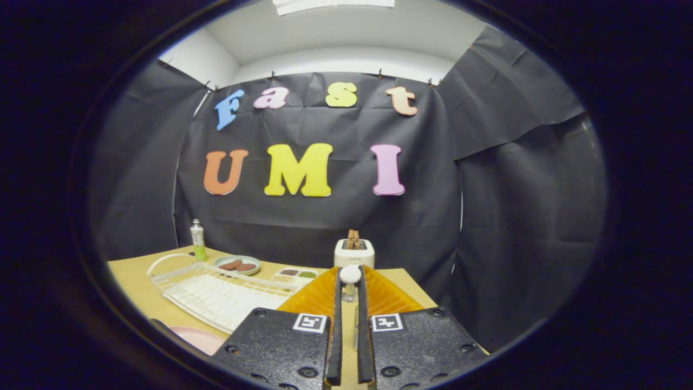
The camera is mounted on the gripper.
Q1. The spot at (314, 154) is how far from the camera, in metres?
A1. 0.855 metres

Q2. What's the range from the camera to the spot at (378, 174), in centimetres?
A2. 85.7 centimetres

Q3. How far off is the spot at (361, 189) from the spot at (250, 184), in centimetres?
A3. 58.7 centimetres

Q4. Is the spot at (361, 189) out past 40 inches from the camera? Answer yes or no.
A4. no

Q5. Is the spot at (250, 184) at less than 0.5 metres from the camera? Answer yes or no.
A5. no

